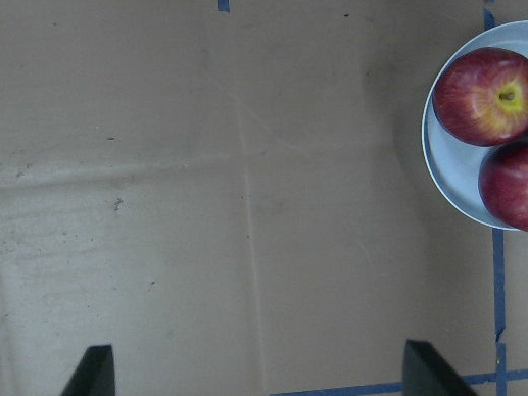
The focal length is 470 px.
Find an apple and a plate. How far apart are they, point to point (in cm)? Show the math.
Apple: at (489, 94), depth ≈ 35.9 cm
Plate: at (453, 160), depth ≈ 42.5 cm
Difference in the image plane ≈ 4.8 cm
Depth difference = 42.5 - 35.9 = 6.6 cm
Distance = sqrt(difference in the image plane^2 + depth difference^2) = sqrt(4.8^2 + 6.6^2) = 8.2 cm
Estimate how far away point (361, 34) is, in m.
0.421
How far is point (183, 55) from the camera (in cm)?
42.3
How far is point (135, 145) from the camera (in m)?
0.432
